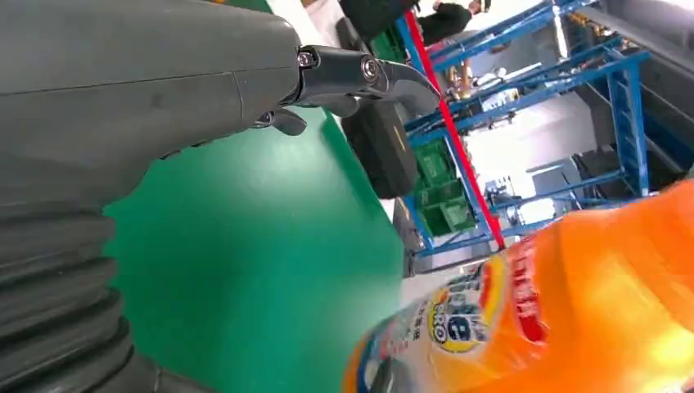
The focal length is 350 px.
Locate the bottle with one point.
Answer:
(556, 327)

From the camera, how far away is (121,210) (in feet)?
1.06

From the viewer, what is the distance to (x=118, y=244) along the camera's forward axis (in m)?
0.31
